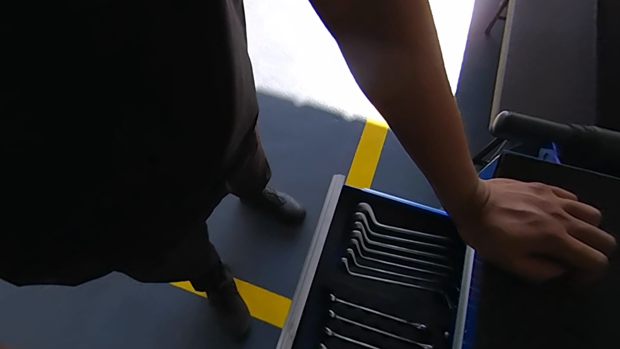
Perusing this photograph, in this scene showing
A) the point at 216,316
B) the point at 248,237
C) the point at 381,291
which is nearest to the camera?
the point at 381,291

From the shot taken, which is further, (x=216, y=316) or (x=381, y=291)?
(x=216, y=316)

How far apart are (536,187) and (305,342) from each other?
1.175ft

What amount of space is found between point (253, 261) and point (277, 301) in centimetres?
17.2

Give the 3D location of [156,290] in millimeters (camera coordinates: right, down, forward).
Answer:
(-539, 407, 1129)

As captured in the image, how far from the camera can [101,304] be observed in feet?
3.42

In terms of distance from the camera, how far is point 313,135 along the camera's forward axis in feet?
4.97

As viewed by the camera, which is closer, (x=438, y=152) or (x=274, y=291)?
(x=438, y=152)

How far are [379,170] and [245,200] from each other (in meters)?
0.61

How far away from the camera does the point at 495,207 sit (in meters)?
0.33

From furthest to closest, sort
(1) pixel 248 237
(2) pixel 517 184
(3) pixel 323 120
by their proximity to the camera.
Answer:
(3) pixel 323 120 > (1) pixel 248 237 > (2) pixel 517 184

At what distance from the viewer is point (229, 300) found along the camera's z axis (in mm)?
1153

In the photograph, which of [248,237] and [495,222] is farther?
[248,237]

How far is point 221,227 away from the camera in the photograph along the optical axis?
4.085 ft

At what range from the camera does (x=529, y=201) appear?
0.33 m

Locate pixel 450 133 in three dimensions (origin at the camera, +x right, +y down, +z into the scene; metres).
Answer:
(0.140, -0.041, 0.322)

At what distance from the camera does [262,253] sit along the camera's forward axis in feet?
4.04

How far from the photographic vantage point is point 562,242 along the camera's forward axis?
30.3 cm

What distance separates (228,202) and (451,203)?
1022mm

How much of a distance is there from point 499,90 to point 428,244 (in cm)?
78.2

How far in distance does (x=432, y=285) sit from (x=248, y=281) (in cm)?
86.4

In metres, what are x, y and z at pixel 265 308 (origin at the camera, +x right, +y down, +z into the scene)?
(-0.162, 0.490, 1.183)

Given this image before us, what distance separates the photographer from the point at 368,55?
1.042ft
